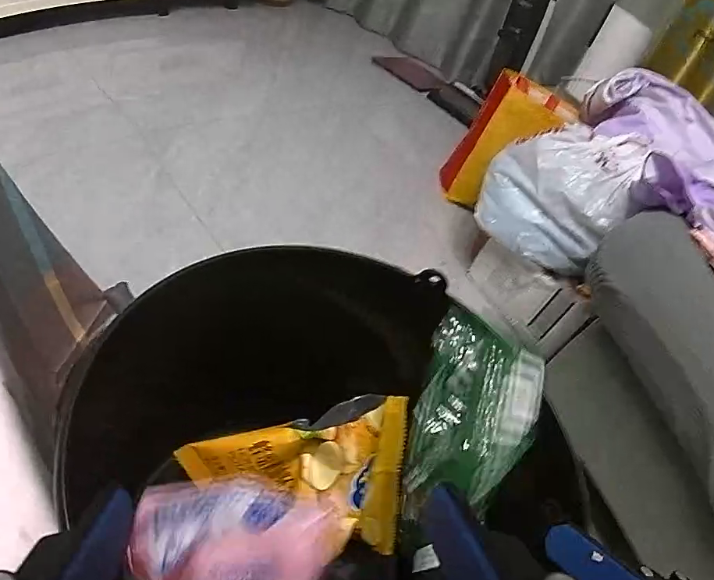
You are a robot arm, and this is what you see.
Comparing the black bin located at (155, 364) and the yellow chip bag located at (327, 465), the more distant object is the yellow chip bag.
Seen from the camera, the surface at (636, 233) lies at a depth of 58 cm.
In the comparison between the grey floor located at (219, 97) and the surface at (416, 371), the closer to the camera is the surface at (416, 371).
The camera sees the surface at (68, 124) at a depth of 92 cm.
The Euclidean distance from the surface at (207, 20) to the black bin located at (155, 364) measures 185 cm.
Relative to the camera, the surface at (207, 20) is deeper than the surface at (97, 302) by 107 cm.
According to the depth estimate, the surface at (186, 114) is 108 cm from the camera.
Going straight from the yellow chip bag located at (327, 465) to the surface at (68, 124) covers 105 cm.
